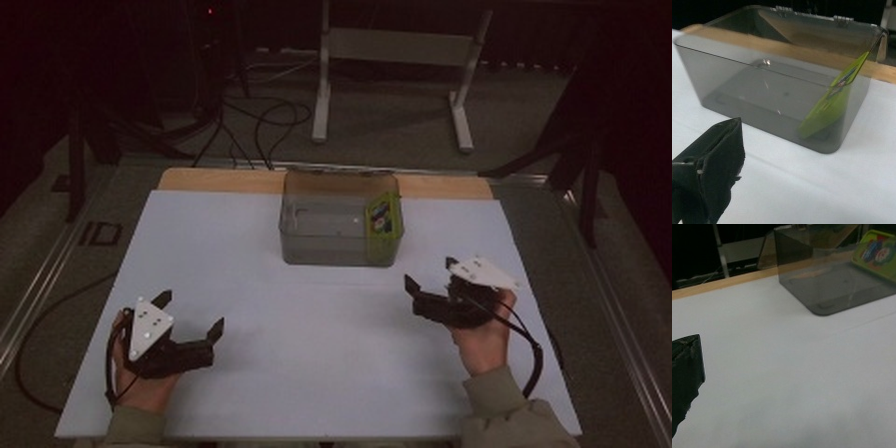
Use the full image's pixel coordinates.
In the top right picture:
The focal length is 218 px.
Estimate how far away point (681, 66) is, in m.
0.411
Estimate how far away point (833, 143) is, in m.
0.249
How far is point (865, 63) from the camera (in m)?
0.238
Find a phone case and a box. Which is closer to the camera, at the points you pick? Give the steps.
Phone case: pixel (831, 97), depth ≈ 20.6 cm
Box: pixel (744, 80), depth ≈ 24.2 cm
Comparison: 20.6 < 24.2
Answer: phone case
